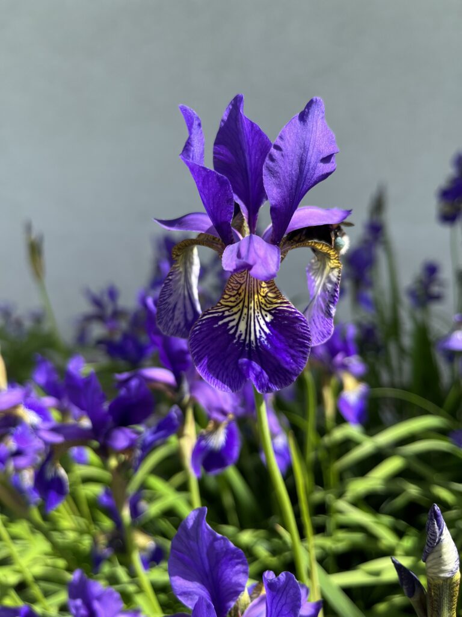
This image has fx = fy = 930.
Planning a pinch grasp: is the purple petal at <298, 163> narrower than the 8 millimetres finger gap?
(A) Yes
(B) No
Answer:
(B) No
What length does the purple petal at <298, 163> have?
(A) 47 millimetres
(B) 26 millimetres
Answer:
(A) 47 millimetres
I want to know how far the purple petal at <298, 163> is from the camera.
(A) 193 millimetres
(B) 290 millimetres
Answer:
(B) 290 millimetres
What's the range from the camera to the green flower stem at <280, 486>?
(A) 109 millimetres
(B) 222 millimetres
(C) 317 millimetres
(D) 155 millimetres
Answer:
(C) 317 millimetres
